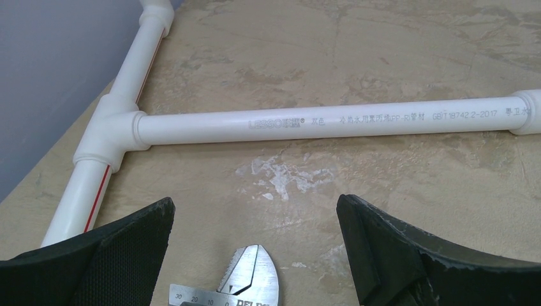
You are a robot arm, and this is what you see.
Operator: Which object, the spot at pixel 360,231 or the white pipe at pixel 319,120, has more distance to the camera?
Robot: The white pipe at pixel 319,120.
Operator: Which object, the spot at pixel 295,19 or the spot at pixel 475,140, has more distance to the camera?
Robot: The spot at pixel 295,19.
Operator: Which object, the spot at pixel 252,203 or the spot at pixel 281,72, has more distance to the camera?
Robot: The spot at pixel 281,72.
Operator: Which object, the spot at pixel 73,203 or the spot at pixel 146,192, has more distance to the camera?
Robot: The spot at pixel 146,192.
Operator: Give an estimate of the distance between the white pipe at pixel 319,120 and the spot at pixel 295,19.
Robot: 18.6 cm.
